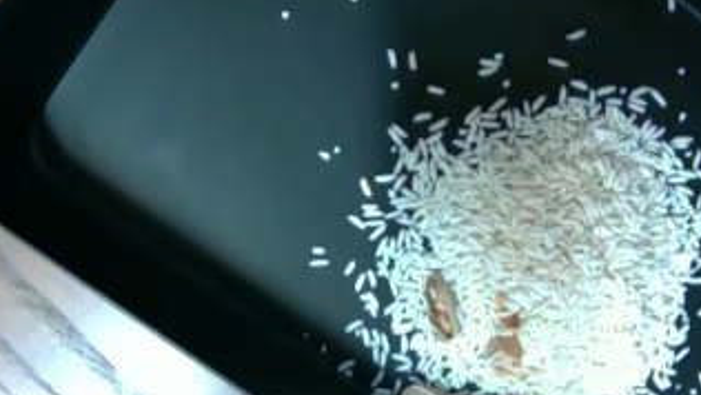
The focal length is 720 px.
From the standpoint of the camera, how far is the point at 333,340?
23.8cm

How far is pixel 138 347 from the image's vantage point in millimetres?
240

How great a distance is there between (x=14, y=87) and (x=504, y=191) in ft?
0.507

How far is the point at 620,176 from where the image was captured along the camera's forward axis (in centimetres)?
23.5

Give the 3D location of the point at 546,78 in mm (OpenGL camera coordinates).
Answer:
(64, 38, -234)

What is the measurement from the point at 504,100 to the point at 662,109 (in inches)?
2.08

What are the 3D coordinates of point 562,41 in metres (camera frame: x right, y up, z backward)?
(0.069, 0.050, -0.234)

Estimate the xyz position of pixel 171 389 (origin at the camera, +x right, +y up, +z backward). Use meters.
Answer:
(-0.060, -0.065, -0.241)

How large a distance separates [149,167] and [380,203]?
0.075 metres

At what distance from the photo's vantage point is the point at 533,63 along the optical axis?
23.4 centimetres

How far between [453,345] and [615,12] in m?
0.121

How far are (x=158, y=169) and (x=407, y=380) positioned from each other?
0.350 ft

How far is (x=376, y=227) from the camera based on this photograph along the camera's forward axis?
0.236 meters

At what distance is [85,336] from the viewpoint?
0.785ft

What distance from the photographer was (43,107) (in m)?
0.232

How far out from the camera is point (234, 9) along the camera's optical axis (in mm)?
231

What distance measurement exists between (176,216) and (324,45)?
7.3cm

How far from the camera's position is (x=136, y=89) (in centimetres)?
23.2
